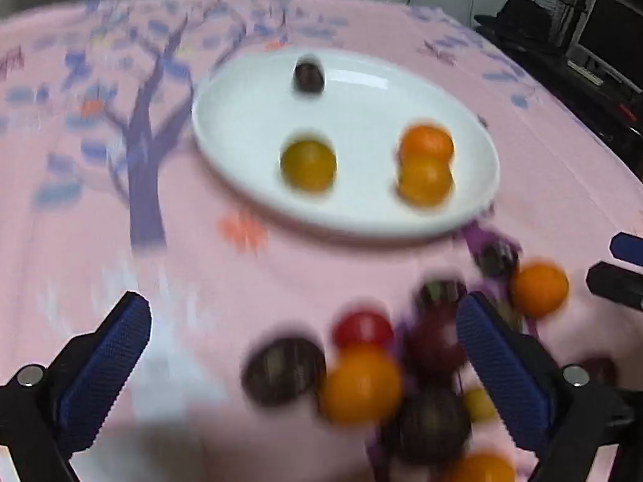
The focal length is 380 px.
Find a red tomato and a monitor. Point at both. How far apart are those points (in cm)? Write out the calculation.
Red tomato: pixel (361, 326), depth ≈ 17.8 cm
Monitor: pixel (614, 48), depth ≈ 101.1 cm
Gap in the image plane ≈ 132.5 cm
Depth gap = 101.1 − 17.8 = 83.3 cm
Distance = √(gap in the image plane² + depth gap²) = √(132.5² + 83.3²) = 156.5 cm
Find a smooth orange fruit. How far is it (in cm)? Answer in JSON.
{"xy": [539, 285], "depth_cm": 20.3}
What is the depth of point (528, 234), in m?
0.272
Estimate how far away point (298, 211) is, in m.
0.211
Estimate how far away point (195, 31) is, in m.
0.450
